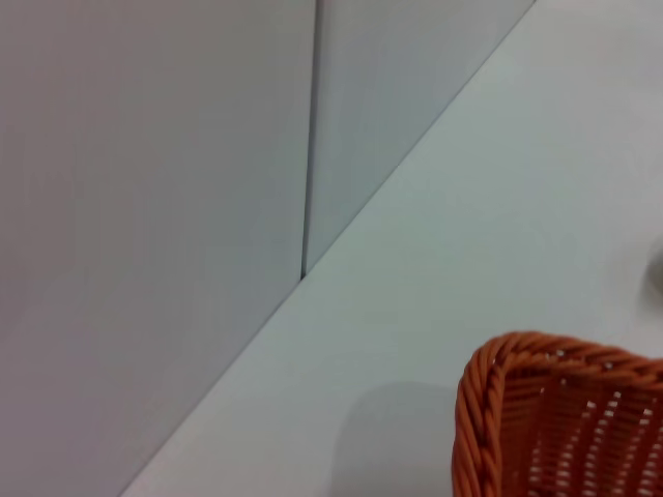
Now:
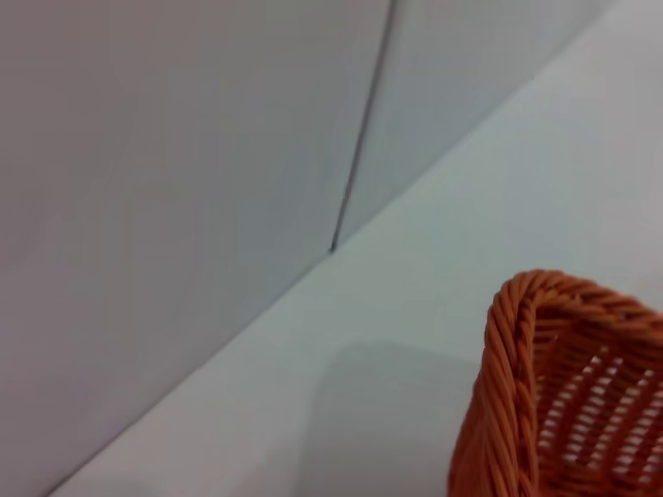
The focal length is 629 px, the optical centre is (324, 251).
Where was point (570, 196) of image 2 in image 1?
[537, 218]
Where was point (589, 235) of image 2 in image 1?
[561, 256]
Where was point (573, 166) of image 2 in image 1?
[537, 187]
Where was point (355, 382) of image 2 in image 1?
[350, 440]
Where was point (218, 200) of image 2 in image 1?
[189, 292]
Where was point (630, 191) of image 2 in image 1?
[595, 205]
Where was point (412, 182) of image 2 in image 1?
[383, 225]
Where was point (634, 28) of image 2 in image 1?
[582, 37]
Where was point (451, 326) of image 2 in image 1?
[437, 369]
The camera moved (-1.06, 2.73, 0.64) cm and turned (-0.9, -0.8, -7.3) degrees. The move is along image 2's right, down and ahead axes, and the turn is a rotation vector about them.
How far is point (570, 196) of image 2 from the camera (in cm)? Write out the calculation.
Match in image 1: (537, 218)
Lens distortion: small
With the camera's turn undone = (537, 218) rotated by (0.9, 0.8, 7.3) degrees = (550, 236)
Disparity in y = 236 - 196 = 40 px
Pixels from centre = 236 - 251 = -15 px
Depth = (focal length * move down - pixels from centre * move ahead) / disparity = (629 * 2.73 - (-15) * 0.64) / 40 = (1717.17 - (-9.6)) / 40 = 1726.77 / 40 = 43.2 cm
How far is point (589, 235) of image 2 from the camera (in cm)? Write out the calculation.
Match in image 1: (561, 256)
Lens distortion: small
With the camera's turn undone = (561, 256) rotated by (0.9, 0.8, 7.3) degrees = (569, 277)
Disparity in y = 277 - 235 = 42 px
Pixels from centre = 277 - 251 = 26 px
Depth = (focal length * move down - pixels from centre * move ahead) / disparity = (629 * 2.73 - 26 * 0.64) / 42 = (1717.17 - 16.64) / 42 = 1700.53 / 42 = 40.5 cm
